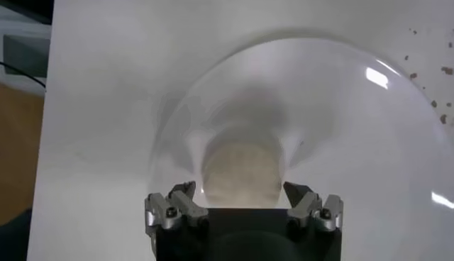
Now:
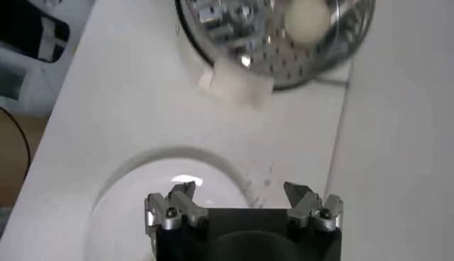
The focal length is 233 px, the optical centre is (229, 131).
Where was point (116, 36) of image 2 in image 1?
out of view
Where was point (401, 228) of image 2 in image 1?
out of view
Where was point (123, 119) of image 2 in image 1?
out of view
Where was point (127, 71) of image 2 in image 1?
out of view
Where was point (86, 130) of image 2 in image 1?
[115, 26]
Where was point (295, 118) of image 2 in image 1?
out of view
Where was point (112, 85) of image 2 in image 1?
out of view
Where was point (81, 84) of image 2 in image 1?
out of view
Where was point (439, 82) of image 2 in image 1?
out of view
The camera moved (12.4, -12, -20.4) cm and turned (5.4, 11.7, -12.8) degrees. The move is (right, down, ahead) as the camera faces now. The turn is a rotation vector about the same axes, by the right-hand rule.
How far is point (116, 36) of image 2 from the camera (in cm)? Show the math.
In image 1: out of view, so can't triangulate
Depth by eye ≈ 46.3 cm
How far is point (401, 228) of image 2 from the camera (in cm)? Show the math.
In image 1: out of view, so can't triangulate
Depth by eye ≈ 38.0 cm
